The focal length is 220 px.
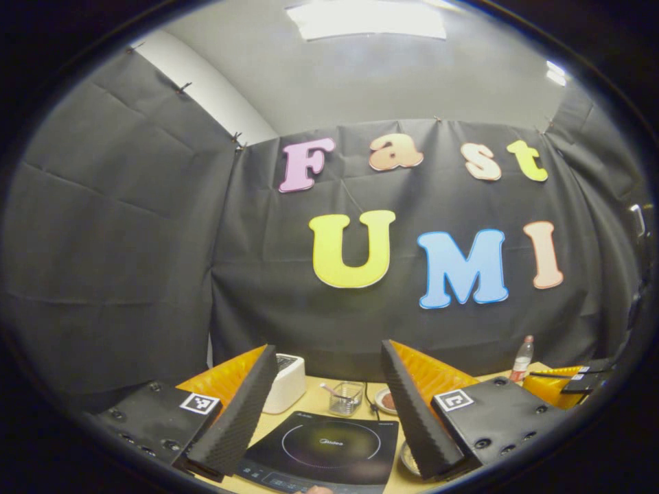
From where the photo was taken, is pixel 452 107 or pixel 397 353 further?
pixel 452 107

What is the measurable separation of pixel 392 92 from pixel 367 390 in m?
3.011

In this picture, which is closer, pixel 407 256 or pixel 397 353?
pixel 397 353

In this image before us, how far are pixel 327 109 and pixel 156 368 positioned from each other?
10.488 feet

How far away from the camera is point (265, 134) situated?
2.442 m

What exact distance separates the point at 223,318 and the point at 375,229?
0.852 metres

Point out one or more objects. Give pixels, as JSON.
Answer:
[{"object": "black induction cooktop", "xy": [323, 449]}]

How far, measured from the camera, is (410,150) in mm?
980

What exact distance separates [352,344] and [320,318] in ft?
0.584

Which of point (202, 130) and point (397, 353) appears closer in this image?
point (397, 353)

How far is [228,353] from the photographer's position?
891 millimetres

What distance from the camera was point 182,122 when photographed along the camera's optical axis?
86.3 centimetres

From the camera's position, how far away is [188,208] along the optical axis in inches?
35.77

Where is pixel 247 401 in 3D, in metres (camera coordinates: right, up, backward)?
(-0.039, -0.086, -0.076)

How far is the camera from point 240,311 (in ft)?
3.040

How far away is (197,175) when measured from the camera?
99.5 centimetres

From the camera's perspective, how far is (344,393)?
0.554 meters

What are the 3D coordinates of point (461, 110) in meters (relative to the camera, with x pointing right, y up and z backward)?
(1.576, 1.834, -1.752)
